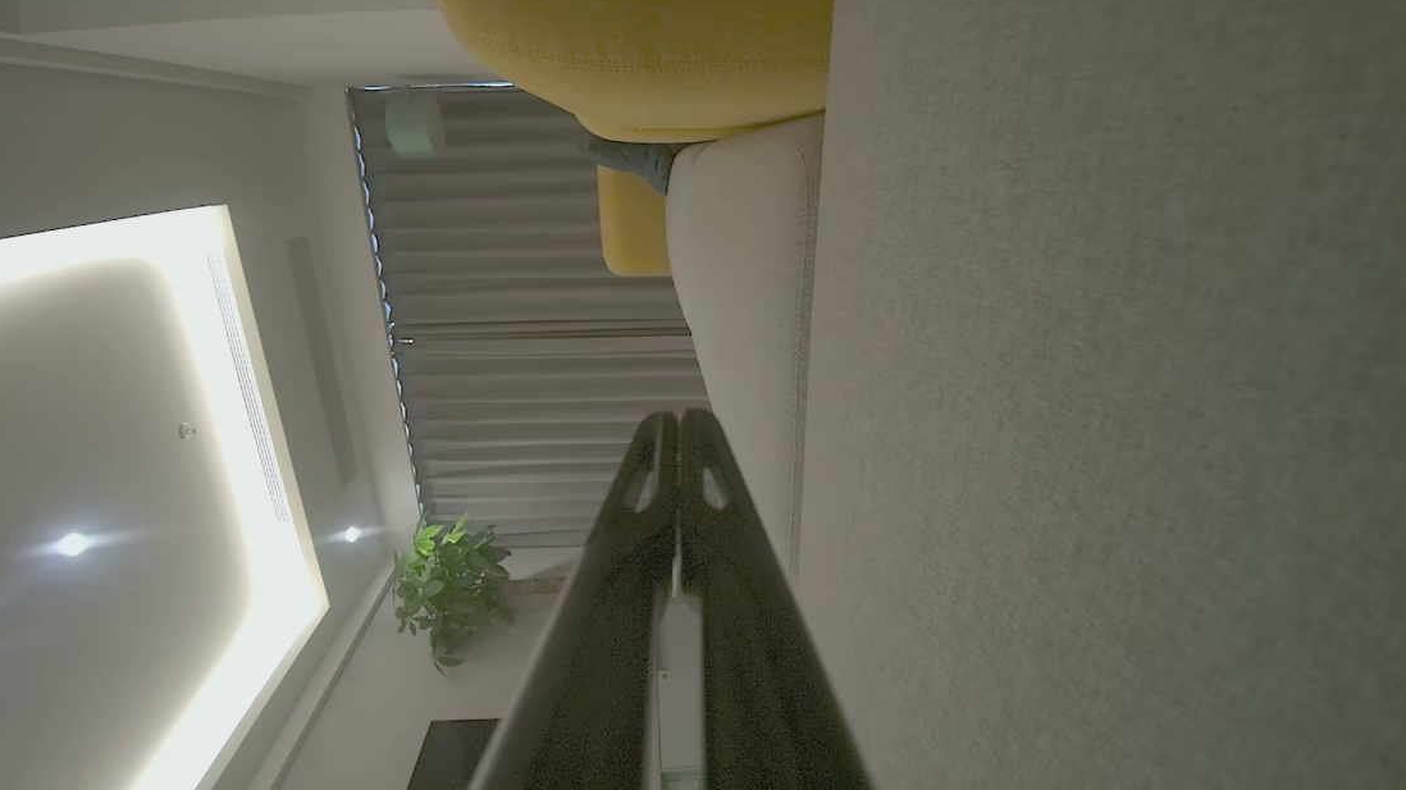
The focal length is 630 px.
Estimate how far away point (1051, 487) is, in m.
0.176
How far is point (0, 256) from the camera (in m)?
1.853
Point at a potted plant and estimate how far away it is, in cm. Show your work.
Location: (450, 584)
Endpoints: (398, 626), (495, 544)
Size in the image = √((495 − 398)² + (626 − 544)²) = 127 px
Physical size ≈ 71.9 cm
Distance from the camera = focal length × physical size ÷ size in the image = 630 × 71.9 ÷ 127 = 356.7 cm
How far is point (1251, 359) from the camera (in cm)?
12.0
